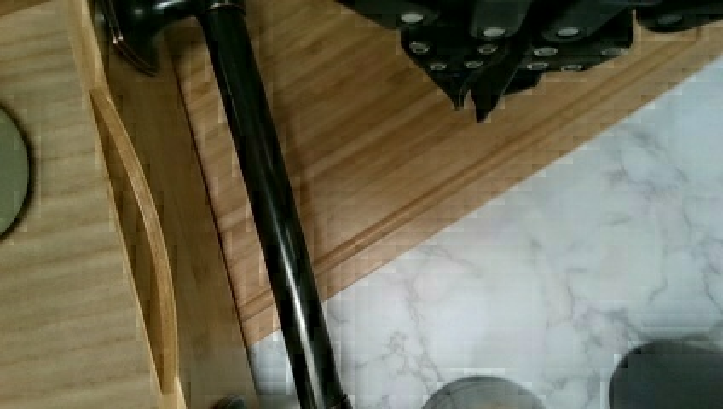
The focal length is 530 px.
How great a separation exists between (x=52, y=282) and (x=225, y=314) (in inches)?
4.37

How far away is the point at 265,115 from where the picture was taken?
26.0 cm

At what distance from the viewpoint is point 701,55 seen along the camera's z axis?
320 mm

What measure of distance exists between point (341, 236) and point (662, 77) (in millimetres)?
218

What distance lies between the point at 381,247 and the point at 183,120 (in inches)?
5.59

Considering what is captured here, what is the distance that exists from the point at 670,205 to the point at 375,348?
0.676 ft

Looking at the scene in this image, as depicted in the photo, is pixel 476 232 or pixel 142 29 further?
pixel 476 232

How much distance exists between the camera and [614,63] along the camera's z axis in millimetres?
322

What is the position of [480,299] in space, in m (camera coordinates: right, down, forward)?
(0.070, 0.063, 0.334)

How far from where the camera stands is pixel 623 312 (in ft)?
1.08

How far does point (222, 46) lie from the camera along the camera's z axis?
0.26 m

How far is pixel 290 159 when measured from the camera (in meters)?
0.33

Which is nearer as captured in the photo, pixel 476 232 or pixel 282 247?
pixel 282 247

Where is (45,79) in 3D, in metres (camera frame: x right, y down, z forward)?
(-0.196, -0.072, 0.318)

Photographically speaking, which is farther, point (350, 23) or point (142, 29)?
point (350, 23)

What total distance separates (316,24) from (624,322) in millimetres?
268

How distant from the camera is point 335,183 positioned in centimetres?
32.6

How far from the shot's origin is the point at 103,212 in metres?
0.32

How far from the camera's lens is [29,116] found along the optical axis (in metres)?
0.32

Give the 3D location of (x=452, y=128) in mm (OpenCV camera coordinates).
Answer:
(51, -44, 325)

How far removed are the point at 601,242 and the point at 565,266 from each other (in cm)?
2.7
